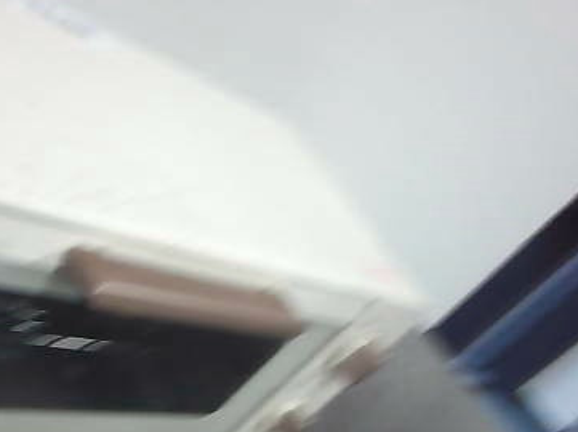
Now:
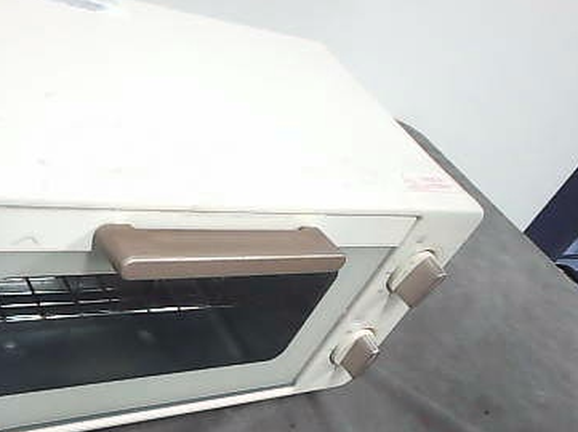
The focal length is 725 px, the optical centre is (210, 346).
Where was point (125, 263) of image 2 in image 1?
[96, 288]
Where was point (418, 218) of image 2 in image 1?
[370, 303]
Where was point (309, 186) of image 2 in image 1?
[276, 247]
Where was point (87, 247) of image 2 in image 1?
[50, 267]
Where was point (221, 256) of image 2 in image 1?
[188, 299]
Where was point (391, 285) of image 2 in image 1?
[332, 363]
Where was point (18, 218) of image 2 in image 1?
out of view
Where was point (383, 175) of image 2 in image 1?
[342, 251]
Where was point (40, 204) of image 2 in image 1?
[14, 209]
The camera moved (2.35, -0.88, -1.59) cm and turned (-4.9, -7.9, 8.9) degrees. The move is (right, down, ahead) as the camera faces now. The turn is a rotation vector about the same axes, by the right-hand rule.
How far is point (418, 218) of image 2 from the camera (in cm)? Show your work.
Match in image 1: (370, 303)
Lens distortion: small
Without the rotation = (370, 303) rotated by (4.9, 7.9, -8.9) degrees = (467, 204)
Disparity in x = 467 - 418 = 49 px
Pixels from centre = 467 - 210 = 257 px
Depth = (focal length * move right - pixels from centre * move ahead) / disparity = (725 * 2.35 - 257 * (-1.59)) / 49 = (1703.75 - (-408.63)) / 49 = 2112.38 / 49 = 43.1 cm
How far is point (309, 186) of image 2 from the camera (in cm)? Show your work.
Match in image 1: (276, 247)
Lens distortion: small
Without the rotation = (276, 247) rotated by (4.9, 7.9, -8.9) degrees = (358, 163)
Disparity in x = 358 - 309 = 49 px
Pixels from centre = 358 - 210 = 148 px
Depth = (focal length * move right - pixels from centre * move ahead) / disparity = (725 * 2.35 - 148 * (-1.59)) / 49 = (1703.75 - (-235.32)) / 49 = 1939.07 / 49 = 39.6 cm
